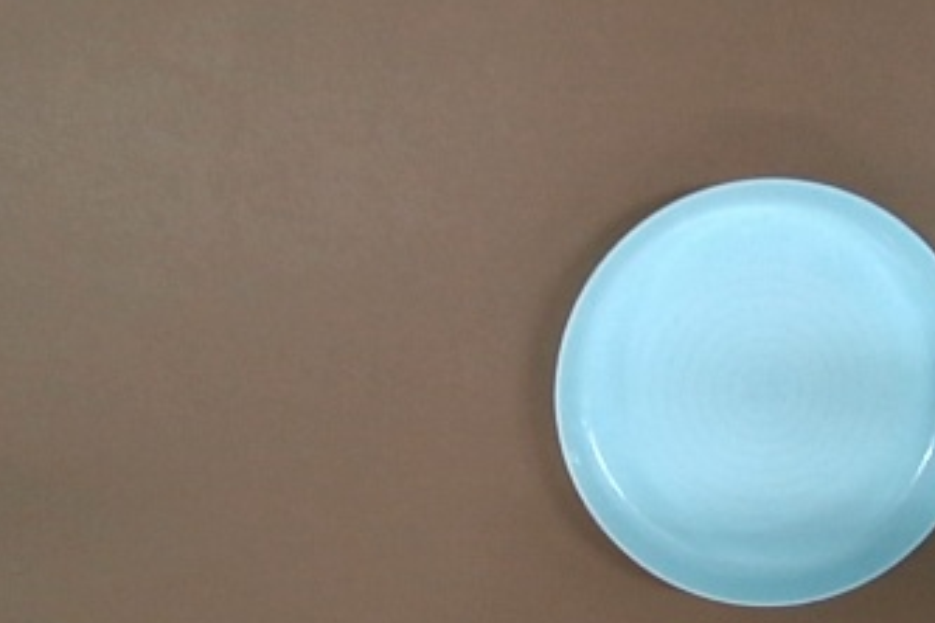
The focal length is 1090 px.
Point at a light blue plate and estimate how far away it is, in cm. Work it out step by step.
Pixel: (770, 391)
Edge pixels: (769, 181), (769, 604)
Span in pixels = 604 − 181 = 423 px
Real span ≈ 18.5 cm
Depth = focal length × real span / span in pixels = 1090 × 18.5 / 423 = 47.7 cm
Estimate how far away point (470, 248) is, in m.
0.48
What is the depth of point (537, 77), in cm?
47.9
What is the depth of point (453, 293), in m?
0.48
